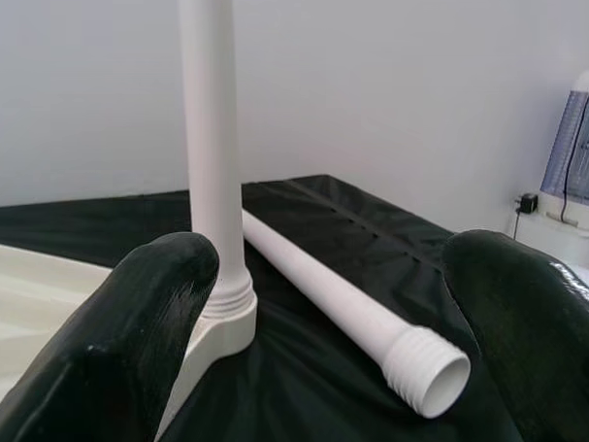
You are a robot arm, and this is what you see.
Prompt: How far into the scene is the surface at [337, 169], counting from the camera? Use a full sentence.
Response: The picture puts the surface at [337, 169] at a depth of 31.3 in.

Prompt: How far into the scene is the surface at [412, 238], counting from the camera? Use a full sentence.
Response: The picture puts the surface at [412, 238] at a depth of 20.1 in.

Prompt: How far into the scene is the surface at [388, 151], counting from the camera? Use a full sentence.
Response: The picture puts the surface at [388, 151] at a depth of 32.6 in.

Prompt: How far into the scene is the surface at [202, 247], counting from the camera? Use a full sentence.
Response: The picture puts the surface at [202, 247] at a depth of 3.6 in.

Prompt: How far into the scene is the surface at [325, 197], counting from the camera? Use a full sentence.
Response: The picture puts the surface at [325, 197] at a depth of 25.8 in.

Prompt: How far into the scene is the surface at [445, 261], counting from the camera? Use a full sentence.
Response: The picture puts the surface at [445, 261] at a depth of 3.9 in.

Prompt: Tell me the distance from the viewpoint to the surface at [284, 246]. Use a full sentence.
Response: The surface at [284, 246] has a depth from the camera of 16.4 in.

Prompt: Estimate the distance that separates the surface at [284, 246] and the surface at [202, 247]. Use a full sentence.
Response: The 3D distance between the surface at [284, 246] and the surface at [202, 247] comes to 12.8 in.

